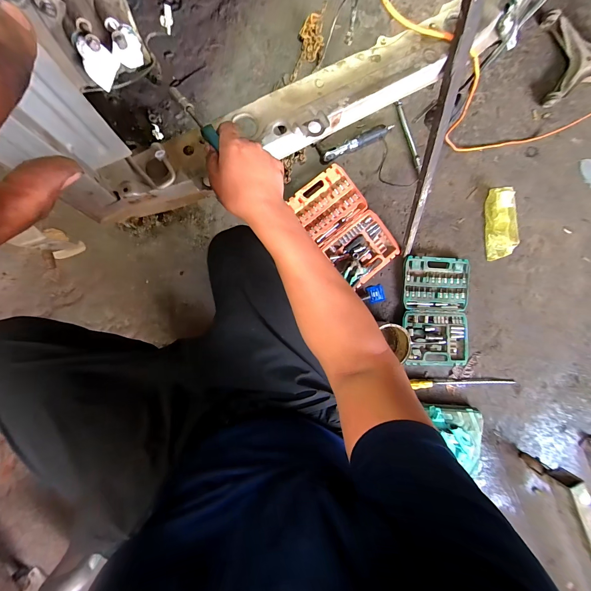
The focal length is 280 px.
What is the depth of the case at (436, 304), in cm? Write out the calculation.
Edges: (437, 256), (434, 366)
Physical size across the view ≈ 40.1 cm
Size in pixels = √((437 − 434)² + (366 − 256)²) = 110 px
Depth = focal length × physical size / size in pixels = 280 × 40.1 / 110 = 102.1 cm
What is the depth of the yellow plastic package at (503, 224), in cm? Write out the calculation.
Edges: (496, 188), (503, 258)
Physical size across the view ≈ 26.7 cm
Size in pixels = √((503 − 496)² + (258 − 188)²) = 70 px
Depth = focal length × physical size / size in pixels = 280 × 26.7 / 70 = 106.8 cm
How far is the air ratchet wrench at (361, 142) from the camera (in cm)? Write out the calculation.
Edges: (320, 159), (394, 125)
Physical size across the view ≈ 28.5 cm
Size in pixels = √((394 − 320)² + (159 − 125)²) = 81 px
Depth = focal length × physical size / size in pixels = 280 × 28.5 / 81 = 98.5 cm
